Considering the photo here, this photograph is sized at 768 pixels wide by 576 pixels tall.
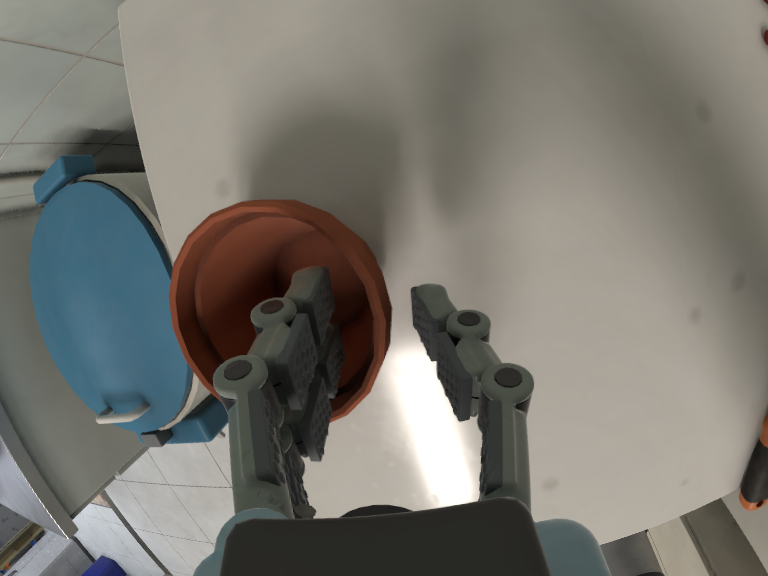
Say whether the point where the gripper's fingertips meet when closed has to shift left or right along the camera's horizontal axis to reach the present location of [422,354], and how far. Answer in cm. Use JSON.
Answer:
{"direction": "right", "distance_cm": 2.6}

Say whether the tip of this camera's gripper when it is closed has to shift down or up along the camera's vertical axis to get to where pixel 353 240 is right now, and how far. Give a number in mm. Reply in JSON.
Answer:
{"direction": "up", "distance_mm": 30}

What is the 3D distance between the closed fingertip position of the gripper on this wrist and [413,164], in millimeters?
97

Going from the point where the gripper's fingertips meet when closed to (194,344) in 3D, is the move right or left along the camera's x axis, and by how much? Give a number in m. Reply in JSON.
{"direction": "left", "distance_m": 0.086}

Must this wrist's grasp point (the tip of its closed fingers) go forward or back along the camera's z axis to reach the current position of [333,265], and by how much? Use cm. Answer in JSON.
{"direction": "forward", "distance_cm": 7.0}

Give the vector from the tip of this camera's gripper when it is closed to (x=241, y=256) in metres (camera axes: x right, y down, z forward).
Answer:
(-0.069, -0.029, 0.038)

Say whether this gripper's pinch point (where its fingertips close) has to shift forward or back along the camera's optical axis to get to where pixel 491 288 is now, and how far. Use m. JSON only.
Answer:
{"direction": "forward", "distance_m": 0.062}

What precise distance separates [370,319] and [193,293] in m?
0.087

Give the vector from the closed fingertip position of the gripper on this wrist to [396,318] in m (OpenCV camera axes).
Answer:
(0.011, 0.005, 0.076)

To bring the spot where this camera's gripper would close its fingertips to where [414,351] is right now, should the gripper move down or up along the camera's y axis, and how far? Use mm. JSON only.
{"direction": "down", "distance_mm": 25}

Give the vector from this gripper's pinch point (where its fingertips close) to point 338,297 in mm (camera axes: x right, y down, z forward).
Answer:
(-23, -7, 75)

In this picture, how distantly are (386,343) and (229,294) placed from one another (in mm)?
93

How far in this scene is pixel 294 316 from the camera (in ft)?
0.383

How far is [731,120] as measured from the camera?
0.151 metres

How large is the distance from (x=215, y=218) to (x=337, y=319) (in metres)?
0.105

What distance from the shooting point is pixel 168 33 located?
0.643 ft

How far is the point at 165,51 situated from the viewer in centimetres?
20.0

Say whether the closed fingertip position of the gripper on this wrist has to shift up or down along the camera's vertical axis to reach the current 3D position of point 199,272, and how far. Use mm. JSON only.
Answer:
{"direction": "up", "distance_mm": 20}

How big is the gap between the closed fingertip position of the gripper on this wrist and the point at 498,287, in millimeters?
92

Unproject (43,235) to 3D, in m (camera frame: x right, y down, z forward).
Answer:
(-0.505, -0.078, 0.399)
